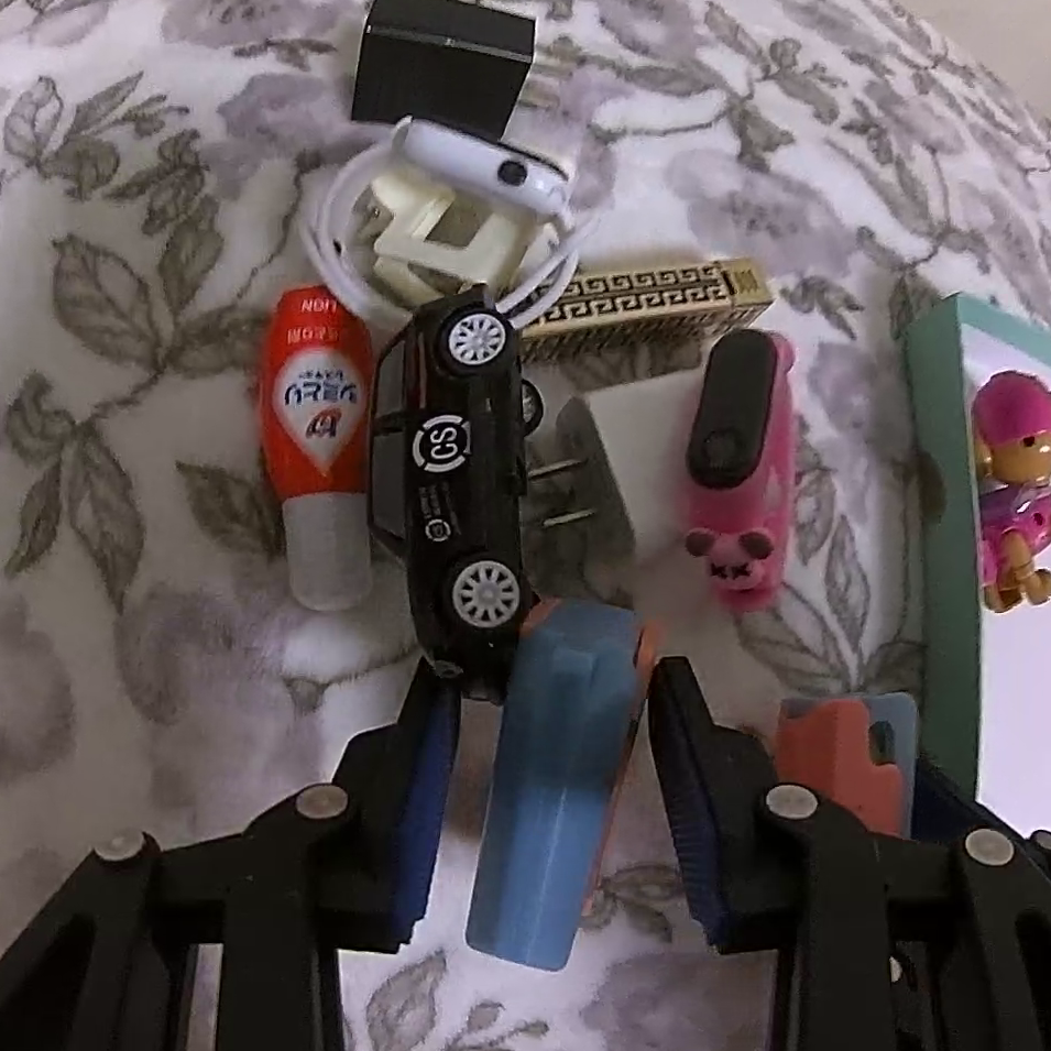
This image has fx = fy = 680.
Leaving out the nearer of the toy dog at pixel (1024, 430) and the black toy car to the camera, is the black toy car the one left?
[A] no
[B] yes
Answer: A
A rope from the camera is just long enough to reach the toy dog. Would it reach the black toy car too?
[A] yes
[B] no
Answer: A
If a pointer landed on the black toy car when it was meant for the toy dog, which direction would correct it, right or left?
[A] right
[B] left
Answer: A
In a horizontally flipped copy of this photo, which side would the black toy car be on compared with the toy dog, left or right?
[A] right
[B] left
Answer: A
